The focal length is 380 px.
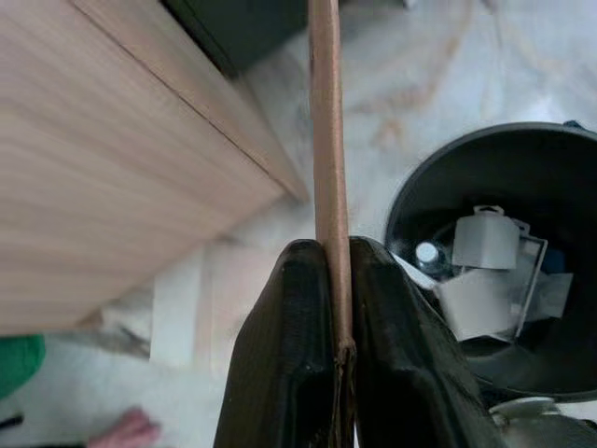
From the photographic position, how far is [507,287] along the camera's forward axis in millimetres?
555

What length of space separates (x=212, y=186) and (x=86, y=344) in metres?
0.608

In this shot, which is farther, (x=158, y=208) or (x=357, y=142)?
(x=357, y=142)

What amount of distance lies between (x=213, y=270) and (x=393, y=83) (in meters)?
0.543

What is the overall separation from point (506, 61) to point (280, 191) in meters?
0.503

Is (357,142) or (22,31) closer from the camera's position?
(22,31)

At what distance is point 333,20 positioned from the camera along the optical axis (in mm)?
90

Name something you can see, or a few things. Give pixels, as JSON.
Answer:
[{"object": "clear bottle", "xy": [428, 255]}]

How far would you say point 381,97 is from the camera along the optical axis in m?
0.787

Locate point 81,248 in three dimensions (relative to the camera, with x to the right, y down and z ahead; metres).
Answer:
(-0.304, 0.036, 0.525)

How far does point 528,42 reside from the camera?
28.30 inches

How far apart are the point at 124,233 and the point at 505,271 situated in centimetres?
55.6

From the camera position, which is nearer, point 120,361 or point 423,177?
point 423,177

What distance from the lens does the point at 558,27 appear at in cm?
70.8

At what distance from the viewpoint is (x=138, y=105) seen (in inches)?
13.70

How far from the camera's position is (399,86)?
781 mm

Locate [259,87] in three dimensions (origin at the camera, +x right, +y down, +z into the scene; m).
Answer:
(-0.095, -0.314, 0.877)

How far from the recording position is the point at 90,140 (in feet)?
1.184
